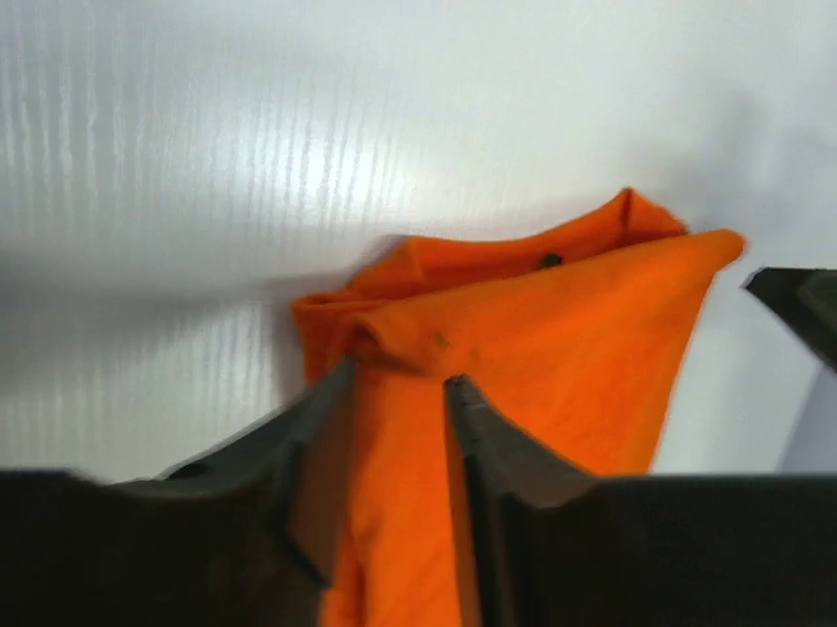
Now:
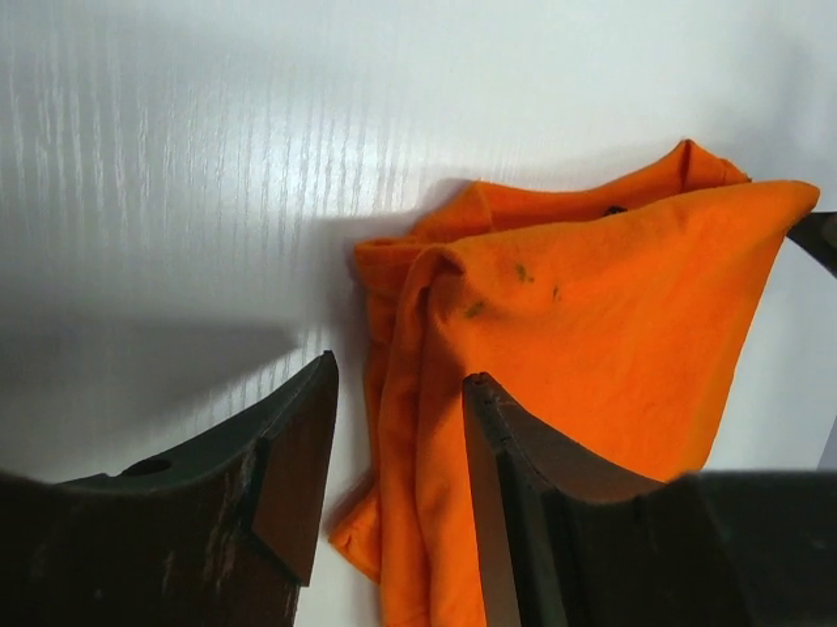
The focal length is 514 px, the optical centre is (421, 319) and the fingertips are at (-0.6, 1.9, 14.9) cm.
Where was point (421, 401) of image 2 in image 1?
[348, 440]
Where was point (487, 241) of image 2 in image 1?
[407, 308]
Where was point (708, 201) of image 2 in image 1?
[635, 257]
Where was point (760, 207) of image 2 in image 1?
[688, 256]
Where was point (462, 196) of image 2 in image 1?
[395, 253]
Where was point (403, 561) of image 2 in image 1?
[340, 581]
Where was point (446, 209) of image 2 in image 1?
[381, 264]
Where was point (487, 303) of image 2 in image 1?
[405, 366]
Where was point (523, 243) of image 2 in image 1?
[444, 309]
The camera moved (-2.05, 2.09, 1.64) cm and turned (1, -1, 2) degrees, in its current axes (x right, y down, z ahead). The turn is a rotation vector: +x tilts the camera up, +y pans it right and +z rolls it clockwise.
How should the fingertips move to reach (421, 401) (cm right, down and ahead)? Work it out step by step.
Same point in image 1: (348, 440)
Lens distortion: small
Without the rotation = (348, 440) rotated by (-1, 1, -2) degrees = (361, 452)
Disparity in x = 361 - 421 = -60 px
Pixels from centre = 361 - 421 = -60 px
Depth = (focal length * move right - pixels from centre * move ahead) / disparity = (514 * (-2.05) - (-60) * 1.64) / (-60) = (-1053.7 - (-98.4)) / (-60) = -955.3 / (-60) = 15.9 cm
Right of the camera = (x - centre x) * depth / focal length = (421 - 421) * 15.9 / 514 = 0.0 cm
Down from the camera = (y - centre y) * depth / focal length = (401 - 319) * 15.9 / 514 = 2.5 cm
Offset = (right, down, depth) - fingertips = (0.0, 2.5, 15.9) - (-0.6, 1.9, 14.9) = (0.6, 0.6, 1.0) cm
Between the fingers? maybe
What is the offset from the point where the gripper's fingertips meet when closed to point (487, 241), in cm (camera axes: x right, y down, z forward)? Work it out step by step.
Same point in image 1: (407, 308)
Lens distortion: small
Without the rotation = (407, 308) rotated by (-1, 1, -2) degrees = (416, 317)
Disparity in y = 317 - 241 = 76 px
Pixels from centre = 317 - 319 = -2 px
Depth = (focal length * move down - pixels from centre * move ahead) / disparity = (514 * 2.09 - (-2) * 1.64) / 76 = (1074.26 - (-3.28)) / 76 = 1077.54 / 76 = 14.2 cm
Right of the camera = (x - centre x) * depth / focal length = (487 - 421) * 14.2 / 514 = 1.8 cm
Down from the camera = (y - centre y) * depth / focal length = (241 - 319) * 14.2 / 514 = -2.2 cm
Offset = (right, down, depth) - fingertips = (1.8, -2.2, 14.2) - (-0.6, 1.9, 14.9) = (2.4, -4.1, -0.7) cm
Between the fingers? no
